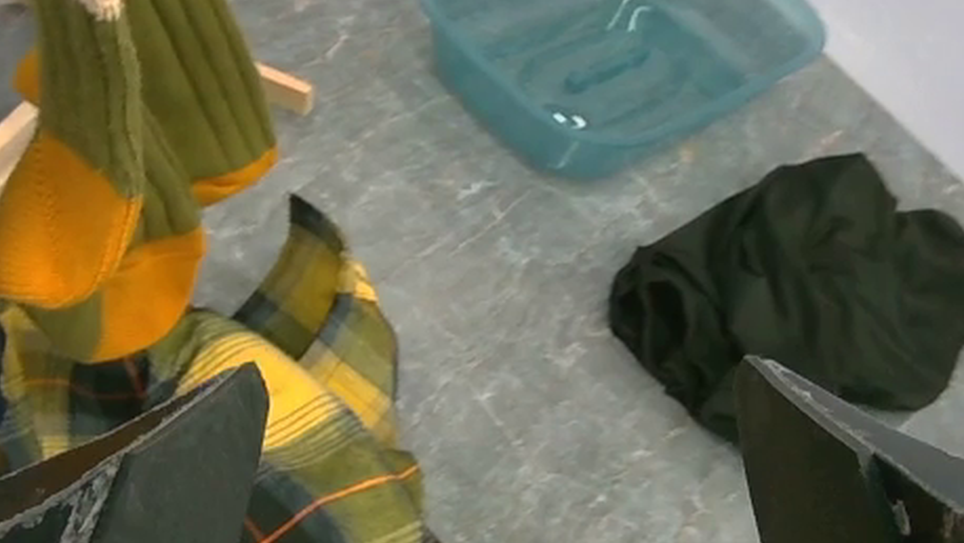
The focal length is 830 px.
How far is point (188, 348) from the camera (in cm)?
35.5
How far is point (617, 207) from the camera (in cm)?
65.9
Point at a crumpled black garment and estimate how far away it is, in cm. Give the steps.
Pixel: (802, 289)
Opposite edges: (722, 200), (893, 411)
Span in pixels = sqrt((893 - 722)^2 + (411 - 200)^2) = 272 px
Real span: about 20.6 cm
Distance = focal length * real span / span in pixels = 830 * 20.6 / 272 = 62.9 cm
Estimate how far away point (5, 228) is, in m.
0.193
